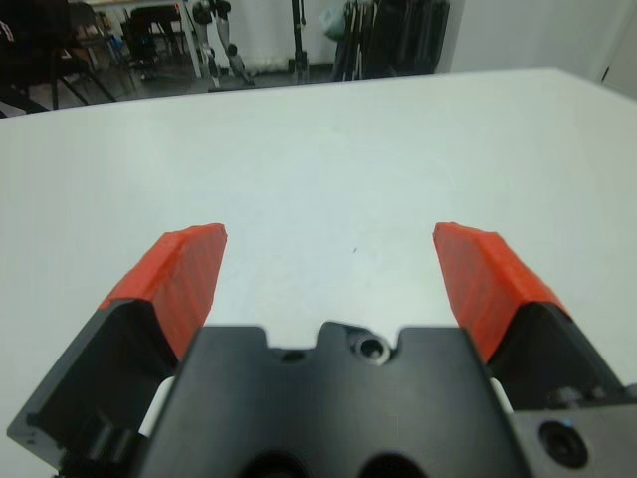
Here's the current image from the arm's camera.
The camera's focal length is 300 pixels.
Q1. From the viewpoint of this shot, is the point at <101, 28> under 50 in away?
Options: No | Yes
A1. No

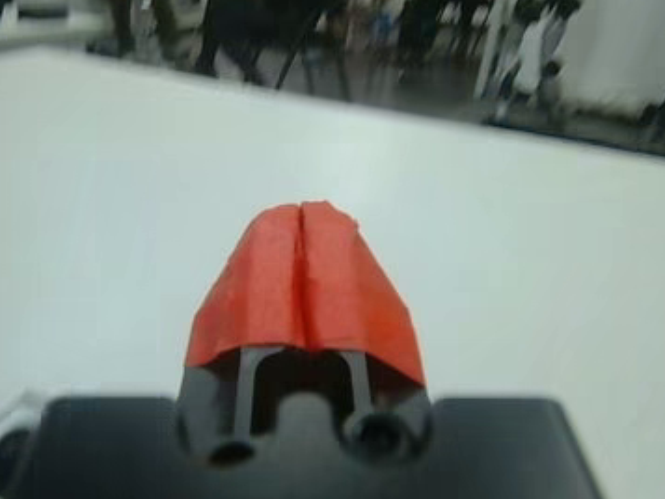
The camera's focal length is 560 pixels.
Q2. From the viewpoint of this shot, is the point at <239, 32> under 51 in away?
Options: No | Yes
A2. No

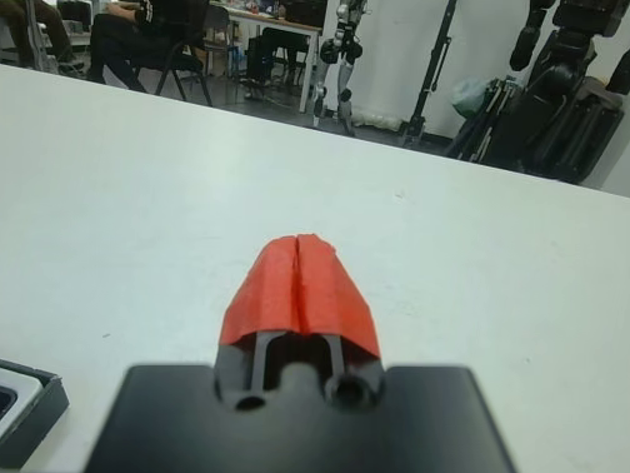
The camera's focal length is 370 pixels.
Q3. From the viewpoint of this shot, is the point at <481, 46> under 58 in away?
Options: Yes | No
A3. No

